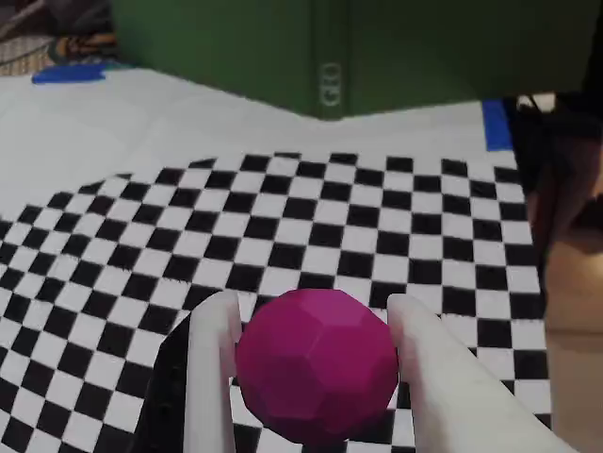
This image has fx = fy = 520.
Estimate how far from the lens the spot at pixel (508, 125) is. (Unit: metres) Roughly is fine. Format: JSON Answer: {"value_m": 0.42}
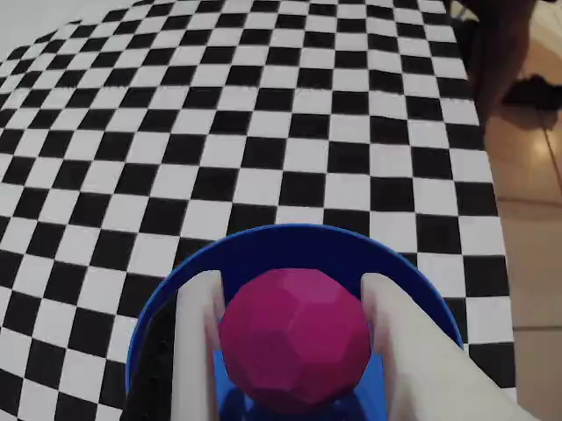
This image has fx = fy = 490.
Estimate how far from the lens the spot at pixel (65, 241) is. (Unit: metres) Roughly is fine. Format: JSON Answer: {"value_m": 0.20}
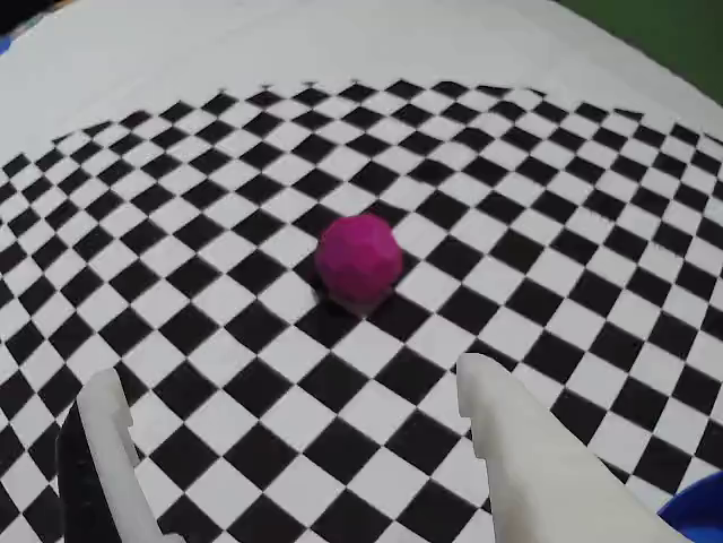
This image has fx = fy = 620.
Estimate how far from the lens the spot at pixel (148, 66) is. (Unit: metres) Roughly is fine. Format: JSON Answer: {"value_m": 0.39}
